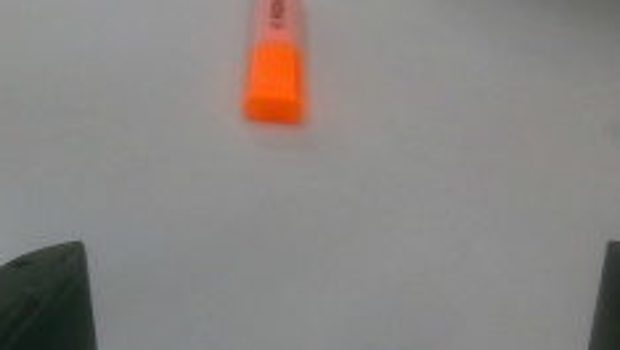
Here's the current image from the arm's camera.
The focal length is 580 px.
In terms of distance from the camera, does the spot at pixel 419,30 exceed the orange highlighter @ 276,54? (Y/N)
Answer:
Y.
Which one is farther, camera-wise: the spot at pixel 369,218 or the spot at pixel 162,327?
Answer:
The spot at pixel 369,218.
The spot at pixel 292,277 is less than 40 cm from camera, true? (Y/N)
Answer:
Y.
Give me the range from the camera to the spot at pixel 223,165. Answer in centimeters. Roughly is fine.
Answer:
21 cm.
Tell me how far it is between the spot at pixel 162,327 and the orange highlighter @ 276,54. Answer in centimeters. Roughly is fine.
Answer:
13 cm.
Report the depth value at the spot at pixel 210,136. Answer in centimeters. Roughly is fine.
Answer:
22 cm.
